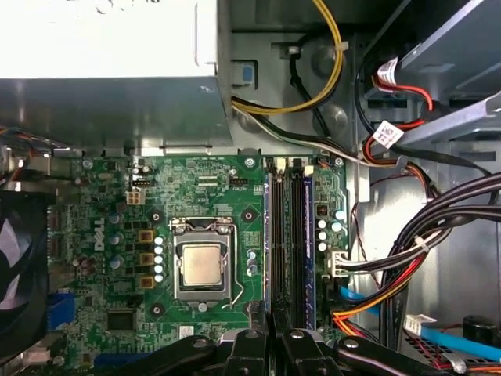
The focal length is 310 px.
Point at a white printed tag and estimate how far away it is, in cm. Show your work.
Position in the image: (387, 135)
Endpoints: (377, 127), (396, 141)
Size in the image = sqrt((396 - 377)**2 + (141 - 127)**2) = 24 px
Physical size ~ 1.3 cm
Depth = focal length * physical size / size in the image = 310 * 1.3 / 24 = 16.8 cm
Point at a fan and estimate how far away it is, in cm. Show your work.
Position in the image: (23, 211)
Endpoints: (24, 193), (24, 349)
Size in the image = 349 - 193 = 156 px
Physical size ~ 9.1 cm
Depth = focal length * physical size / size in the image = 310 * 9.1 / 156 = 18.1 cm
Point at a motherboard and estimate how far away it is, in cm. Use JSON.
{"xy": [176, 244], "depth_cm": 24.6}
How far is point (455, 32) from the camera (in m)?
0.155
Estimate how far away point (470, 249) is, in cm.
27.4
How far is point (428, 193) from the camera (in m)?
0.216
